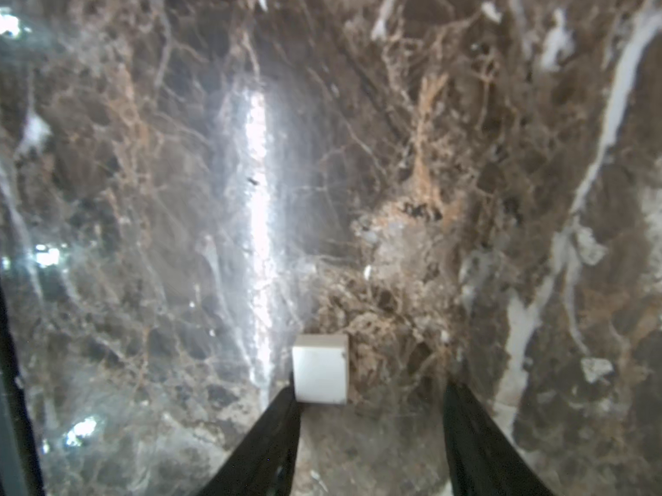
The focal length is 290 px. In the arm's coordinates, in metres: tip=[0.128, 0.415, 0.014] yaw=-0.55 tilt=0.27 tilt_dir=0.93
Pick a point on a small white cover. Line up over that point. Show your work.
Small white cover: pixel (319, 367)
Going straight down, the gripper lands at: (375, 396)
Offset right in the image ≈ -0.018 m
Offset up in the image ≈ 0.011 m
Image right, in the arm's axes = (cos(yaw), sin(yaw)) = (cos(-0.55), sin(-0.55)) = (0.853, -0.523)
Image up, in the arm's axes = (-sin(yaw), cos(yaw)) = (0.523, 0.853)
Move = offset right · image right + offset up · image up = -0.018 · (0.853, -0.523) + 0.011 · (0.523, 0.853) = (-0.010, 0.019) m
New position = tip + move = (0.128, 0.415) + (-0.010, 0.019) = (0.118, 0.434) m
Distance to move = √((-0.010)² + 0.019²) = 0.021 m
Lined up before the move (within 0.02 m)? 0.021 ≥ 0.02, so no
